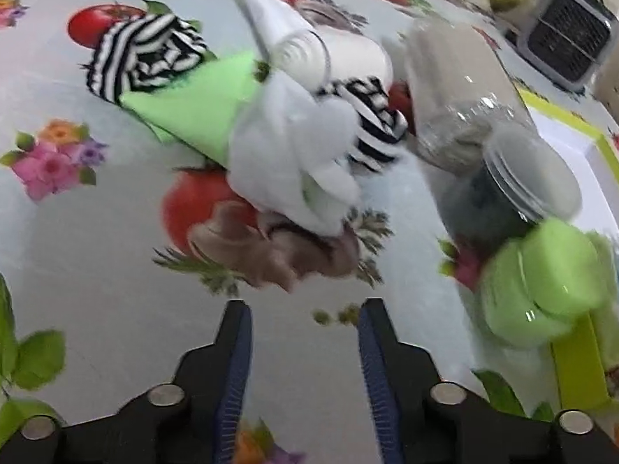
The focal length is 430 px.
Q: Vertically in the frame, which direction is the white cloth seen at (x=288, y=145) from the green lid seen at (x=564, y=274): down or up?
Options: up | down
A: up
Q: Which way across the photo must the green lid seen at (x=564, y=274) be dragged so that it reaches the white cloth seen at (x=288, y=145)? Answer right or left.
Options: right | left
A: left
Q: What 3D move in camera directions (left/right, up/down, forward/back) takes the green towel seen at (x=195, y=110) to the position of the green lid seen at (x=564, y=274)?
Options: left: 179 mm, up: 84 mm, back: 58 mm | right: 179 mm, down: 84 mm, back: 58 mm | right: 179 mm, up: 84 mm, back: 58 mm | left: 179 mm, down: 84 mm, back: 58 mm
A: right: 179 mm, down: 84 mm, back: 58 mm
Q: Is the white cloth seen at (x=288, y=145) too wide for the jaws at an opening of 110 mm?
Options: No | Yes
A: No
